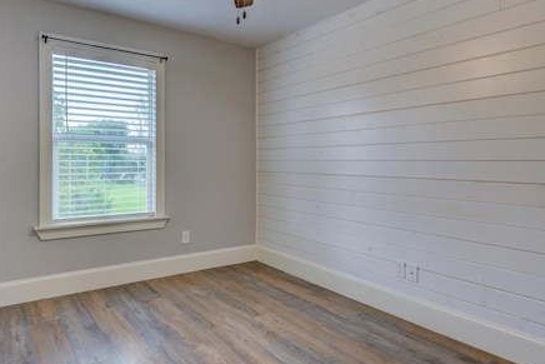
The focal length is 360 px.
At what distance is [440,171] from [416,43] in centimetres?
92

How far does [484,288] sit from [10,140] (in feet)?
11.3

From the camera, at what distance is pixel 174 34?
136 inches

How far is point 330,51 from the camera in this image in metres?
3.25

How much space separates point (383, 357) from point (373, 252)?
89cm

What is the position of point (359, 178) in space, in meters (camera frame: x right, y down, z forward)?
(0.69, -0.04, 3.06)

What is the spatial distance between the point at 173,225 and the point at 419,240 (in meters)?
2.18

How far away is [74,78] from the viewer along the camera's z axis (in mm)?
2861

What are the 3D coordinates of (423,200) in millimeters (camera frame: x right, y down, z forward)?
(1027, 124, 2643)

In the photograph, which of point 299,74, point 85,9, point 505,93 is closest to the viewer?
point 505,93

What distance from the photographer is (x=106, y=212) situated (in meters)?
3.10

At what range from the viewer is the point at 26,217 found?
8.88ft

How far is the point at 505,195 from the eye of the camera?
227 centimetres

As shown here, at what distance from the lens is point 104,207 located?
3.08 m

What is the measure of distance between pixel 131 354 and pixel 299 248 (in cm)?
192

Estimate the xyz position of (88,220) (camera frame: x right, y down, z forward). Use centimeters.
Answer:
(-159, 33, 299)

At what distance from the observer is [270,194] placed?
3996mm

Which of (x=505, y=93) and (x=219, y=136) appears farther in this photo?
(x=219, y=136)

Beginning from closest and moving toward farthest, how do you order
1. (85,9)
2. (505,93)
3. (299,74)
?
(505,93)
(85,9)
(299,74)

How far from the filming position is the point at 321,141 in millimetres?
3366

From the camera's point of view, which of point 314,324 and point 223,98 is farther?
point 223,98

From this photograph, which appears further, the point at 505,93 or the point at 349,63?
the point at 349,63

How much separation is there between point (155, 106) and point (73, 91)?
731 mm
